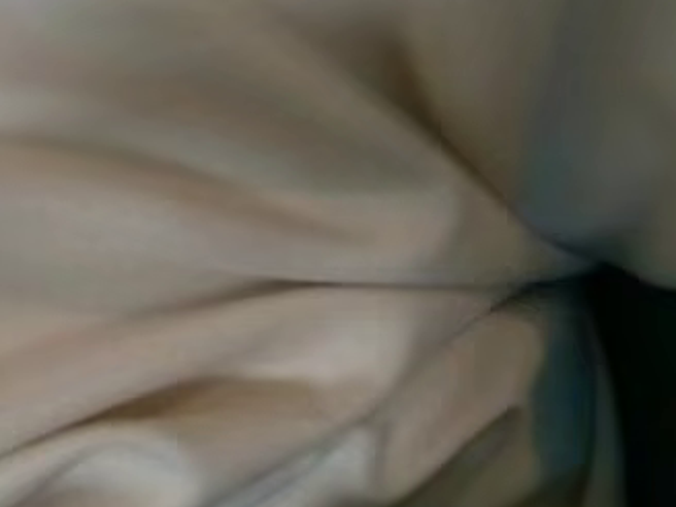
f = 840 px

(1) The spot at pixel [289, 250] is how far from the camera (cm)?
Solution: 7.1 centimeters.
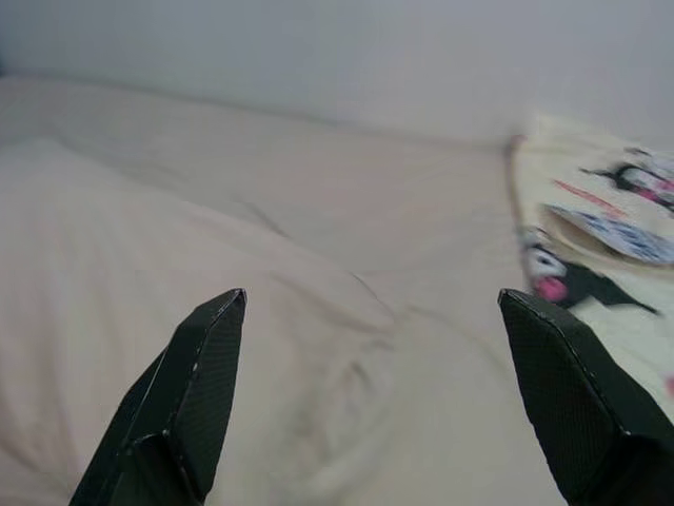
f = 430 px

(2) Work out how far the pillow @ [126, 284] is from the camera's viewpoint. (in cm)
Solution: 40.8 centimeters.
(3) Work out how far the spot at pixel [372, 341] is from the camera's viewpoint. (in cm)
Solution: 52.3 centimeters.
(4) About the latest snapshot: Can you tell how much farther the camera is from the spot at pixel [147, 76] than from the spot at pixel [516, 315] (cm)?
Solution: 88.2 centimeters.
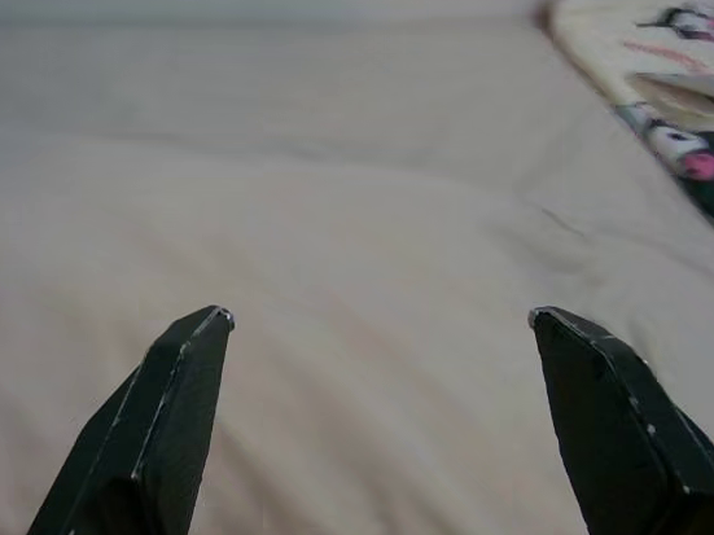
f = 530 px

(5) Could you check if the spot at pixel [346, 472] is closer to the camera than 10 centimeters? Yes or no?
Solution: No.
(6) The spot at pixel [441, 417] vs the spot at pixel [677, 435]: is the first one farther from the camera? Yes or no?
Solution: Yes.
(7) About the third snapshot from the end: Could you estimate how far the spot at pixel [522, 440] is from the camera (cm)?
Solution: 8.6 centimeters.
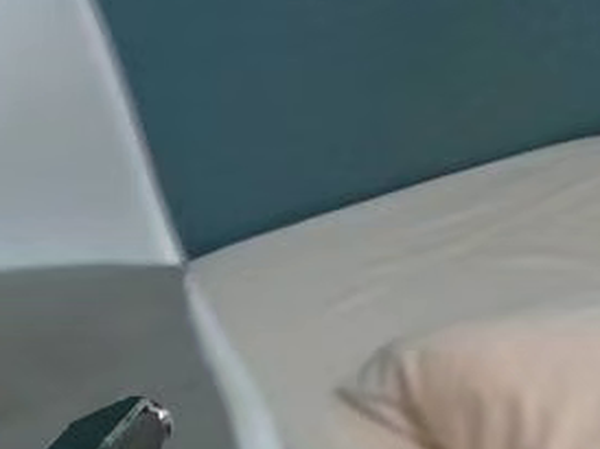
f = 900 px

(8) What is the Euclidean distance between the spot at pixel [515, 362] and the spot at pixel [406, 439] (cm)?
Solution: 11.9 centimeters.
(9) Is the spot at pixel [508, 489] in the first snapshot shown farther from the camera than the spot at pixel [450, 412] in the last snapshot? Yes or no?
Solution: No.
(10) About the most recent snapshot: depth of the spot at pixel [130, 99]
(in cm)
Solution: 87.2 centimeters.
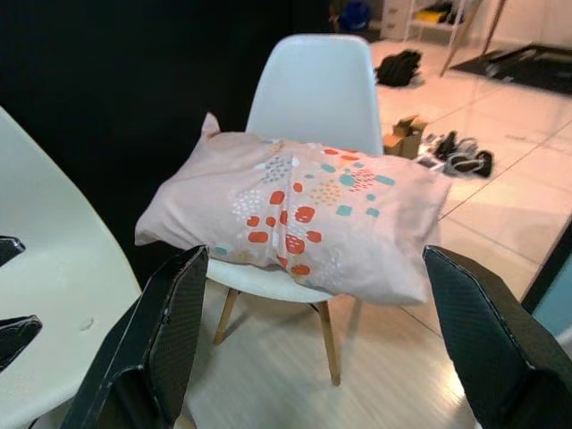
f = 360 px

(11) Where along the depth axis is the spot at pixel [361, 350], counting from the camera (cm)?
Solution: 102.9 centimeters.
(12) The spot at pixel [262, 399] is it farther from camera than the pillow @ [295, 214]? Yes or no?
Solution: Yes.
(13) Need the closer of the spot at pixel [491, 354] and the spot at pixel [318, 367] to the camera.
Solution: The spot at pixel [491, 354].
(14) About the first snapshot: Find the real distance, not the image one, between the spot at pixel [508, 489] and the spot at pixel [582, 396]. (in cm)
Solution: 1.2 centimeters.
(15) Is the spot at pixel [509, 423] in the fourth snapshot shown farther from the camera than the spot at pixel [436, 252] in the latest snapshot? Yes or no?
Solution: Yes.
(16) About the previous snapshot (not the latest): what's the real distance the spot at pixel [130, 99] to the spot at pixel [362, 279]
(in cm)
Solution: 29.7 centimeters.
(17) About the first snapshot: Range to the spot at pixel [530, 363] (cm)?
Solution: 8.5 centimeters.
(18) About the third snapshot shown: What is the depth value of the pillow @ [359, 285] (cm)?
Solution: 33.7 centimeters.
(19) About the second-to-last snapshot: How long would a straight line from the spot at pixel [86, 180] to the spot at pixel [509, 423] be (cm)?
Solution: 43.4 centimeters.
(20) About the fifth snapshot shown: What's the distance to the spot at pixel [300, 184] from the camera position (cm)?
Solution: 67.5 centimeters.
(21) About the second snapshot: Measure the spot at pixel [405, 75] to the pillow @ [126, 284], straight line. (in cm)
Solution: 71.2 centimeters.
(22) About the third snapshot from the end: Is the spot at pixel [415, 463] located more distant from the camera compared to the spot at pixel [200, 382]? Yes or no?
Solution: Yes.
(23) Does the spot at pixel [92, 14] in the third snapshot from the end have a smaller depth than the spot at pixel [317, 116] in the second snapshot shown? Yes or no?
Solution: Yes.
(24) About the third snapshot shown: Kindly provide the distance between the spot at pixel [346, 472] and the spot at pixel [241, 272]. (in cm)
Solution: 13.1 centimeters.
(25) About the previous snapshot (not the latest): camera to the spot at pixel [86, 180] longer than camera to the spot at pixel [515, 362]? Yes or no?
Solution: Yes.
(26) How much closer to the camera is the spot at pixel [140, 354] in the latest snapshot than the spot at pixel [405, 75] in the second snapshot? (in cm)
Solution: 82.3 centimeters.
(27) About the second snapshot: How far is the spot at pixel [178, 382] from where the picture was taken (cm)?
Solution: 7.4 centimeters.
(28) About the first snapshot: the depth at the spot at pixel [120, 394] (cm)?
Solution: 6.7 centimeters.
